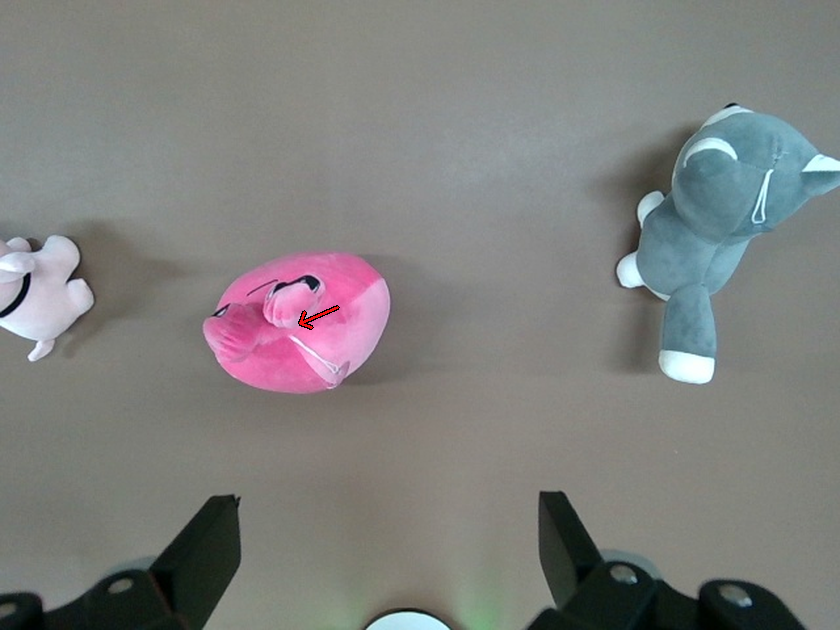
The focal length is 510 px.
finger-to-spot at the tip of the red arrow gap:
29.8 centimeters.
